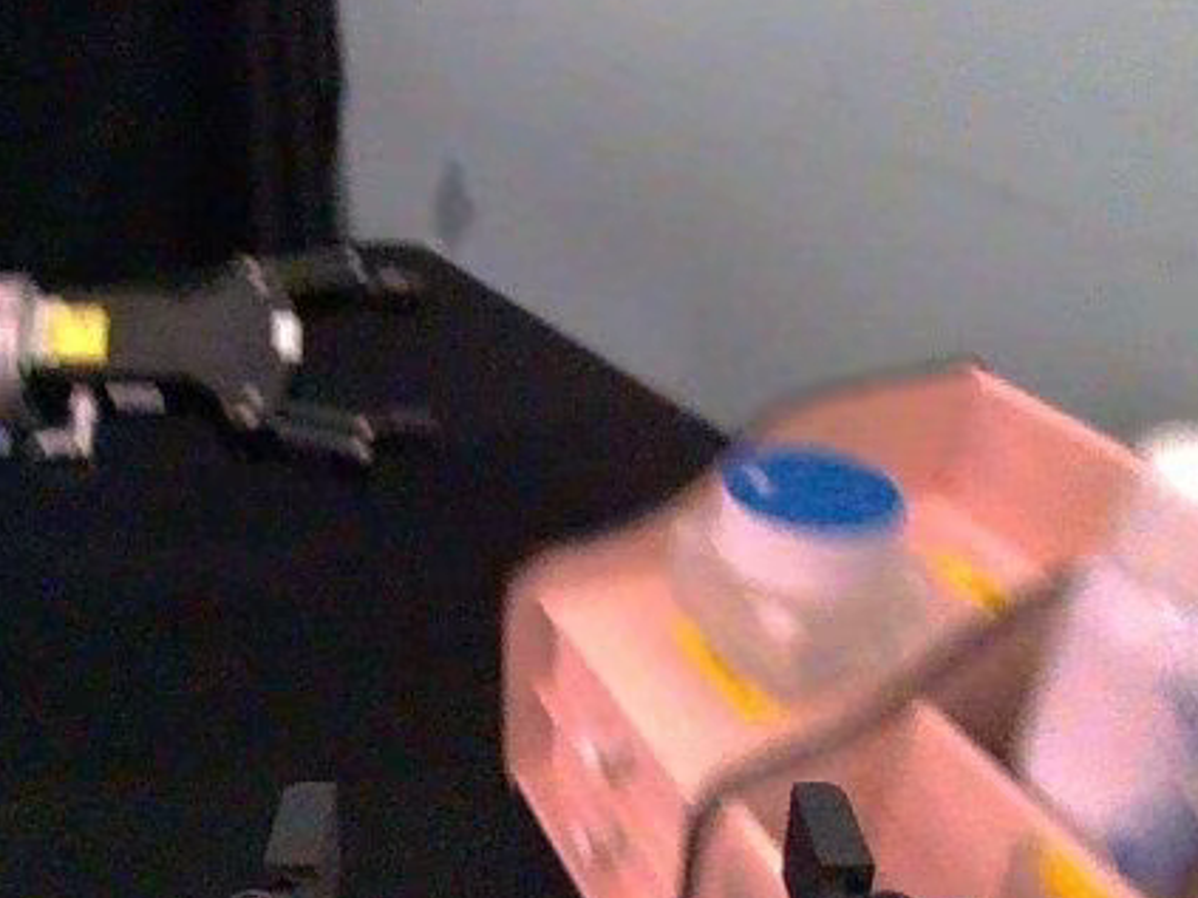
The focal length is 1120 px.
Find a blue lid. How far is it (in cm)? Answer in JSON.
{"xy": [811, 491], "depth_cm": 32.1}
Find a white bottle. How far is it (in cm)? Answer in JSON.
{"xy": [1176, 647], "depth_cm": 23.2}
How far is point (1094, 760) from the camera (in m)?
0.253
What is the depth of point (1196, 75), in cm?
38.0
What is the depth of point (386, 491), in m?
0.592
